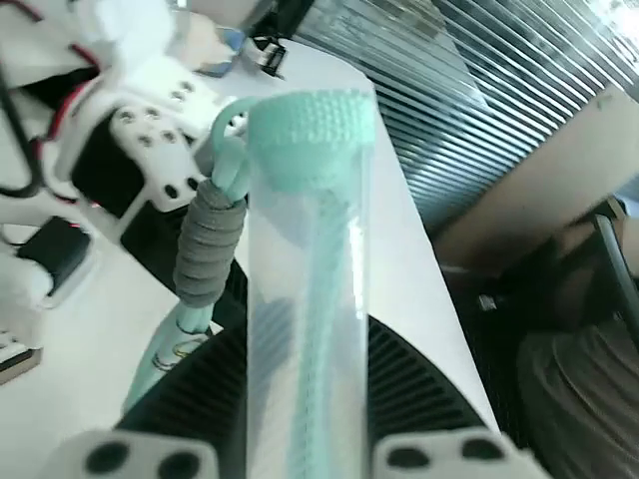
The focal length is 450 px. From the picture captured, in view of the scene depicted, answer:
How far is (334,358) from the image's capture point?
9.9 centimetres

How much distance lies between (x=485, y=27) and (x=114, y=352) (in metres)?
0.94

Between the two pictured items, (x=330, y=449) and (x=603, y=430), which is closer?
(x=330, y=449)

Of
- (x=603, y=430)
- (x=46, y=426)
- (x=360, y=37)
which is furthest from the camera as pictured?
(x=360, y=37)

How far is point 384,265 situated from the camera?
609 mm

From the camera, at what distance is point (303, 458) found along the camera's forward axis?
0.10m

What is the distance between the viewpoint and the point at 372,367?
10.6 cm

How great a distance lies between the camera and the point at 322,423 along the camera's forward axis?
0.10m

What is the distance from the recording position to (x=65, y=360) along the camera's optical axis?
0.33m

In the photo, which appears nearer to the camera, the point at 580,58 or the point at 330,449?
the point at 330,449

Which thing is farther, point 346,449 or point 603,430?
point 603,430

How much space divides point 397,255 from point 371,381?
545 mm

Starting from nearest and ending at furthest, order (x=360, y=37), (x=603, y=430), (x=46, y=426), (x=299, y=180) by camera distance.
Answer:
(x=299, y=180), (x=46, y=426), (x=603, y=430), (x=360, y=37)

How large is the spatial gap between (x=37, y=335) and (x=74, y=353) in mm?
31

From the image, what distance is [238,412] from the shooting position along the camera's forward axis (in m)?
0.09

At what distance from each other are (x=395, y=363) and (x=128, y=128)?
0.13 metres

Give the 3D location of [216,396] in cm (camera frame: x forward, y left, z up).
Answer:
(9.2, 2.3, -3.2)

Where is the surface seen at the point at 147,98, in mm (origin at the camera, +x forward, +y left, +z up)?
(179, 73, 56)

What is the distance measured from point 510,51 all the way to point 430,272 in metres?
0.64

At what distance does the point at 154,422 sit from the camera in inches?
3.26

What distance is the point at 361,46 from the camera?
0.92 metres

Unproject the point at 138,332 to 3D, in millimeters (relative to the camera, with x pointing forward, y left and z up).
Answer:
(374, 159, -77)

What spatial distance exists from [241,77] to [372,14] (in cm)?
36.7
